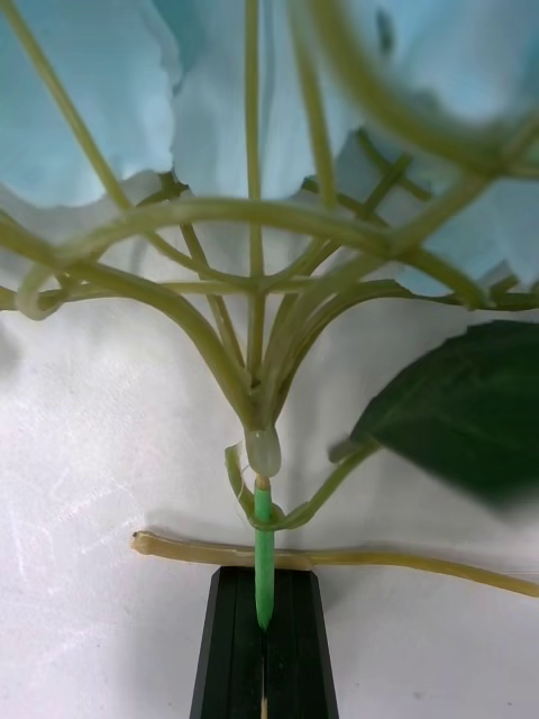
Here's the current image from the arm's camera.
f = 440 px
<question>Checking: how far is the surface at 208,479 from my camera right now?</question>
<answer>About 96 millimeters.</answer>
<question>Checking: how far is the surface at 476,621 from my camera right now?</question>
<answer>About 104 millimeters.</answer>
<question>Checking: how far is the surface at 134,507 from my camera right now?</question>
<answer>About 98 millimeters.</answer>
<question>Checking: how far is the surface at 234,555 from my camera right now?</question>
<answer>About 100 millimeters.</answer>
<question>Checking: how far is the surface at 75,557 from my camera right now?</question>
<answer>About 101 millimeters.</answer>
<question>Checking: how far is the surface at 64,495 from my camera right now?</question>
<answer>About 97 millimeters.</answer>
